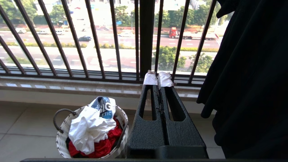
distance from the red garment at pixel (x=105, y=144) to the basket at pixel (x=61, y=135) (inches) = 10.6
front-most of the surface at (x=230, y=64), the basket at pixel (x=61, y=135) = surface at (x=230, y=64)
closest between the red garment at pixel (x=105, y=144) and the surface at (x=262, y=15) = surface at (x=262, y=15)
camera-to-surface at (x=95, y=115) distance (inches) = 27.3
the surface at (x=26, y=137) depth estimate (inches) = 41.2
